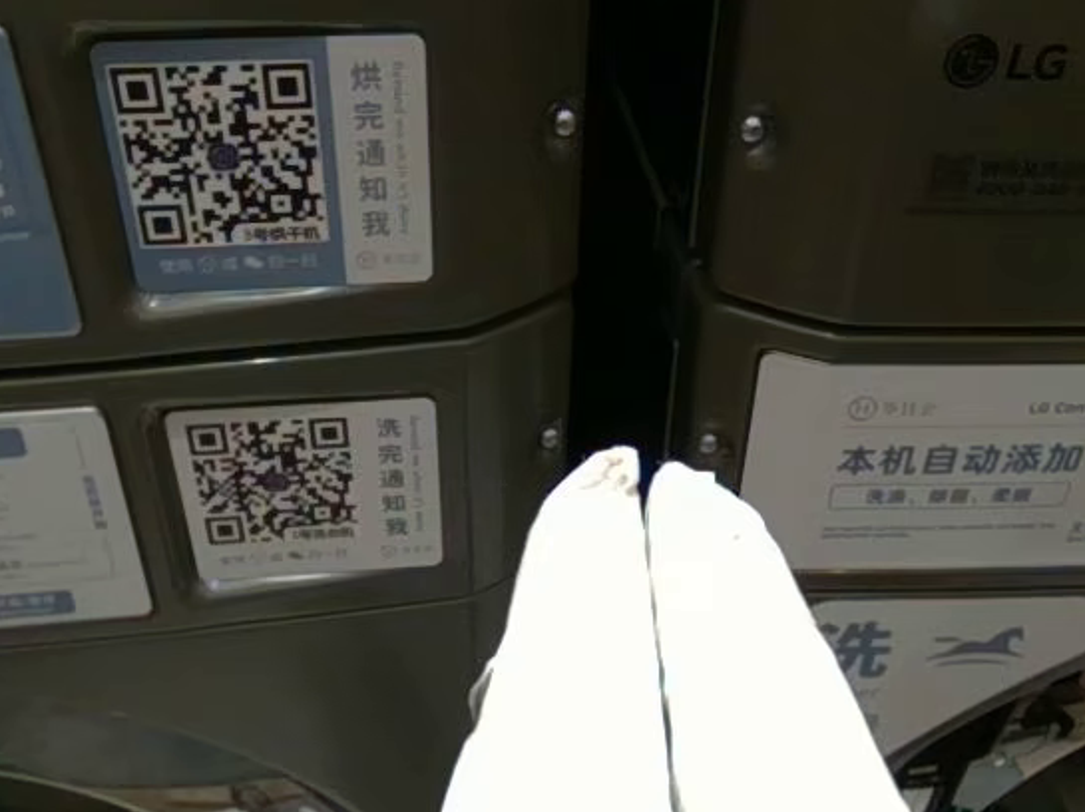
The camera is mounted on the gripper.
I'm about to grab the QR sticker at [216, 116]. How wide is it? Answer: ~6.1 cm
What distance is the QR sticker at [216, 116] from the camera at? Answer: ~40.7 cm
